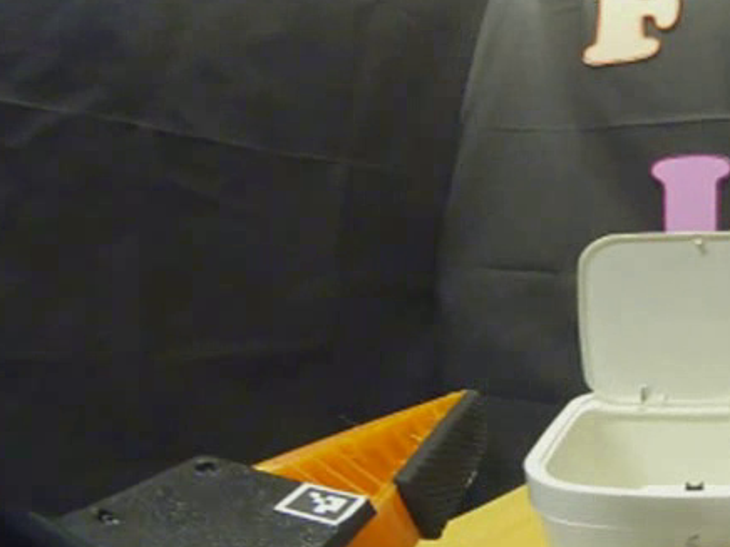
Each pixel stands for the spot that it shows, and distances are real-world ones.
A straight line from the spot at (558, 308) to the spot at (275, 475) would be 98 centimeters long.
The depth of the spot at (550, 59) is 105 centimeters.
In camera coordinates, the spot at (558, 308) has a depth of 99 centimeters.
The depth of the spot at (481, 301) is 111 centimeters.
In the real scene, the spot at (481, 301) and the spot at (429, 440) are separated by 102 centimeters, point to point.
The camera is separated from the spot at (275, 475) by 10 centimeters.
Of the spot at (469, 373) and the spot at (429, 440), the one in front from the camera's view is the spot at (429, 440).
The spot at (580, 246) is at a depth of 97 centimeters.
